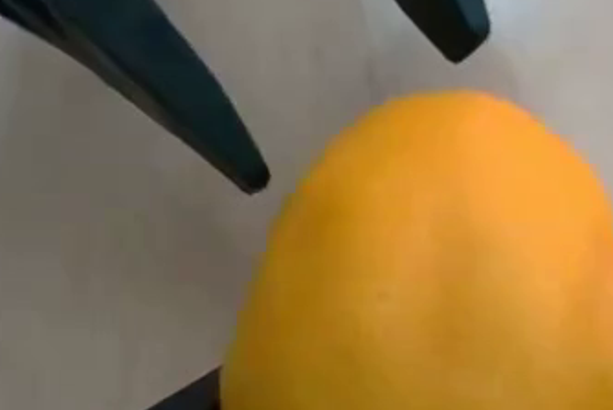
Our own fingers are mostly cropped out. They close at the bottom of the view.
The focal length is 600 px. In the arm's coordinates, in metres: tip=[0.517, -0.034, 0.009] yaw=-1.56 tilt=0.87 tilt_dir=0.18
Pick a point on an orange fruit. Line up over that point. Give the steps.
Orange fruit: at (432, 344)
Where the gripper would land: (410, 388)
Gap right in the picture ~ 0.006 m
Gap up in the picture ~ -0.009 m, after correcting for the viewing angle (in raw pixels, the point is above the landing spot)
Picture right, in the arm's axes = (cos(yaw), sin(yaw)) = (cos(-1.56), sin(-1.56)) = (0.011, -1.000)
Picture up, in the arm's axes = (-sin(yaw), cos(yaw)) = (1.000, 0.011)
Move = gap right * picture right + gap up * picture up = 0.006 * (0.011, -1.000) + (-0.009) * (1.000, 0.011) = (-0.009, -0.006) m
Goal = tip + move = (0.517, -0.034) + (-0.009, -0.006) = (0.508, -0.040) m
Length of the move = sqrt((-0.009)**2 + (-0.006)**2) = 0.011 m
Lined up before moving (within 0.02 m)? 0.011 < 0.02, so yes
